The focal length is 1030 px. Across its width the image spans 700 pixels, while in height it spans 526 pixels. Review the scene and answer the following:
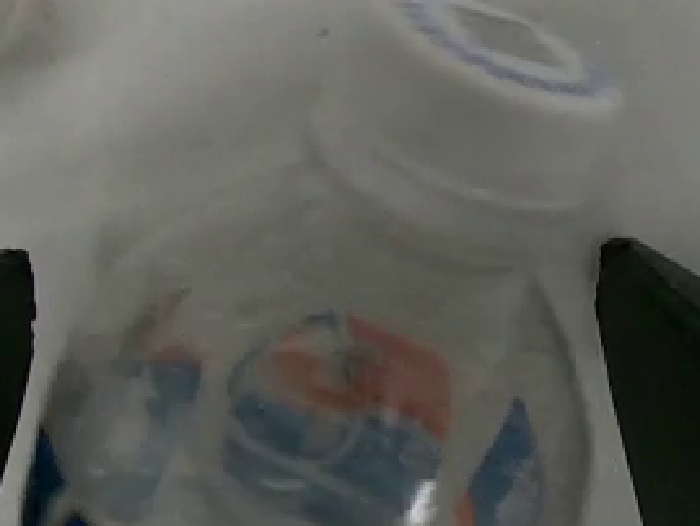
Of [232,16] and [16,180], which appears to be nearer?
[232,16]

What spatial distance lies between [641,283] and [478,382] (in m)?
0.03

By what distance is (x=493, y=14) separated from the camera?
0.14 meters

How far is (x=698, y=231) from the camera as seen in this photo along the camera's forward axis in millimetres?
145

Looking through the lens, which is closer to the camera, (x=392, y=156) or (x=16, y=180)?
(x=392, y=156)

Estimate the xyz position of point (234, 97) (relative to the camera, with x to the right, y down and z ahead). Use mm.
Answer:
(-18, -25, 154)

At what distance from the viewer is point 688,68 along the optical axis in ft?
0.44

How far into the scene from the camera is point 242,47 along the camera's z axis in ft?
0.49

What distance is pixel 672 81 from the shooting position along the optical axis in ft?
0.45

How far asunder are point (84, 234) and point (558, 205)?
0.08m

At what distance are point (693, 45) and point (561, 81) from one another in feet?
0.06

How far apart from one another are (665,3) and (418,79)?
0.112 feet

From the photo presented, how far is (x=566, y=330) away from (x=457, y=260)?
21mm

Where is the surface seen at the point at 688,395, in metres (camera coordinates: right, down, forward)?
(0.036, 0.014, 0.111)

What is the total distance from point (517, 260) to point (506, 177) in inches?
0.54

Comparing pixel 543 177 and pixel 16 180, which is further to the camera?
pixel 16 180

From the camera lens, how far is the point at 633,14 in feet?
0.44

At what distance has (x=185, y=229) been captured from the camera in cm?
16.6

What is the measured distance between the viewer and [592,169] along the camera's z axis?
0.14 m

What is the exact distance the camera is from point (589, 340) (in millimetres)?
158

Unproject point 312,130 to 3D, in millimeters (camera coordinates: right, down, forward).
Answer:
(-6, -20, 153)
